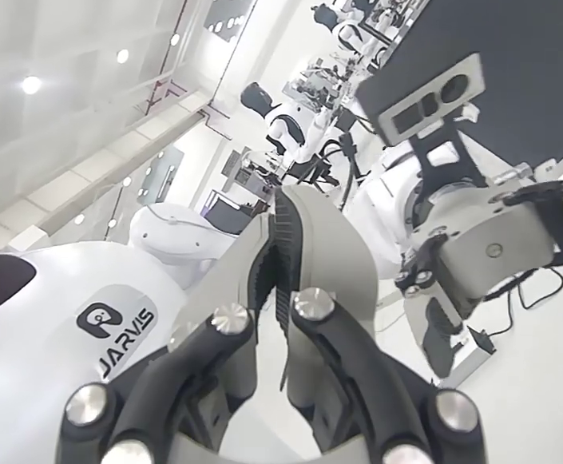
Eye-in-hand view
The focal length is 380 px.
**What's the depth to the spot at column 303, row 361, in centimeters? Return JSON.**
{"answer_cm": 8.9}

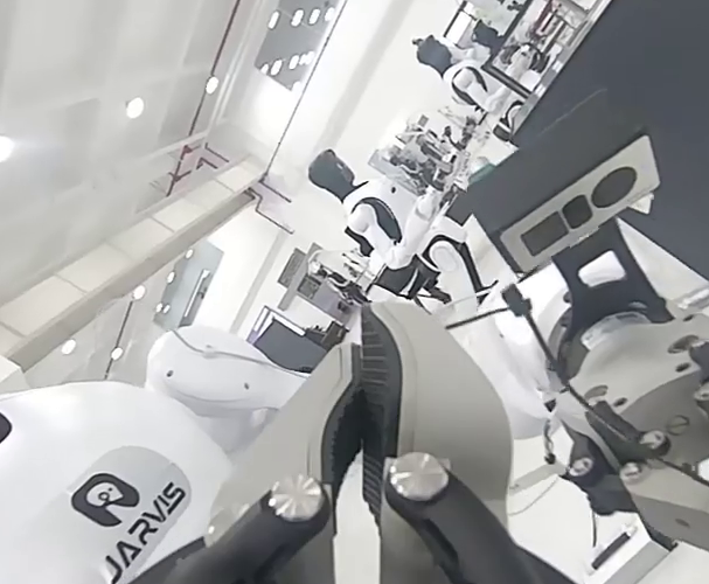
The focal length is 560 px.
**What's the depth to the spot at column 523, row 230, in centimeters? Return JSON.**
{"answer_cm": 21.7}

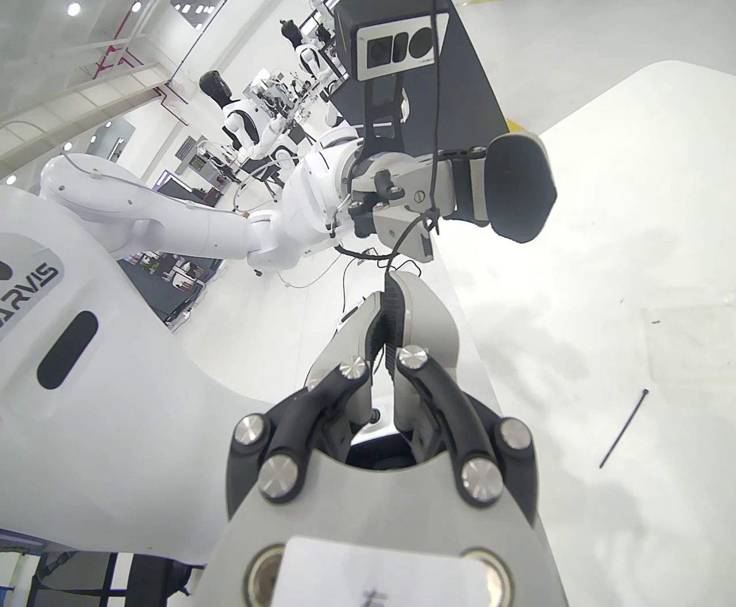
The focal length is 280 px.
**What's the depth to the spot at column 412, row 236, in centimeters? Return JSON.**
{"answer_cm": 19.7}

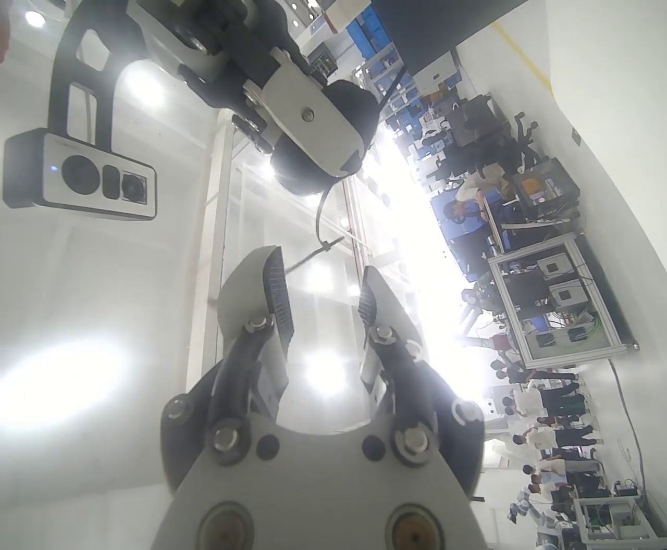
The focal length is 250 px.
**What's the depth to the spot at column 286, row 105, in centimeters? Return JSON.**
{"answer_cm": 9.7}

